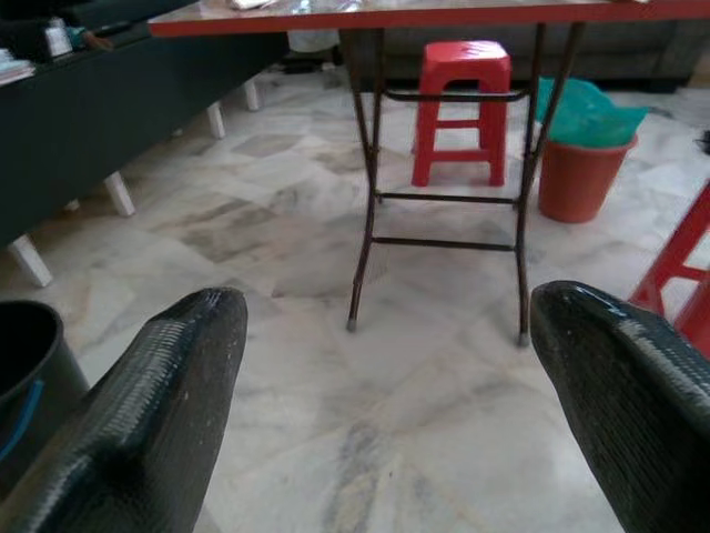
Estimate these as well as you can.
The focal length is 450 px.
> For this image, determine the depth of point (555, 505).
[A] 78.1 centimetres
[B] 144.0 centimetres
[A] 78.1 centimetres
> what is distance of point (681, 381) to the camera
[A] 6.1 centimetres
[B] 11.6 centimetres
[A] 6.1 centimetres
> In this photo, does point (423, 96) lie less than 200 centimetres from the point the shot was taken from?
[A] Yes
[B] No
[A] Yes
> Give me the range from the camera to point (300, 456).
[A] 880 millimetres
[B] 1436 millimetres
[A] 880 millimetres
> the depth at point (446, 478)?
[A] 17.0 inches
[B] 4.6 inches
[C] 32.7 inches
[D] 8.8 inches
[C] 32.7 inches
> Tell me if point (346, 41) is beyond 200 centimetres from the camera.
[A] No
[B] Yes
[A] No
